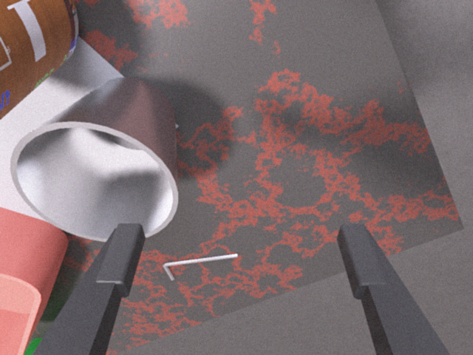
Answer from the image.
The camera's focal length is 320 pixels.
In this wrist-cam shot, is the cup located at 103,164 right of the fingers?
no
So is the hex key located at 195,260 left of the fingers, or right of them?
left
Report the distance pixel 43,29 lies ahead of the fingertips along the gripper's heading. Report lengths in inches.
roughly 3.5 inches
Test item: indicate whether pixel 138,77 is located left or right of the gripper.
left
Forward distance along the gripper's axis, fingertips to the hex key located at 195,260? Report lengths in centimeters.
roughly 13.2 centimeters
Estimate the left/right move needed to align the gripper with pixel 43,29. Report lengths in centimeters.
left: 9.2 centimeters
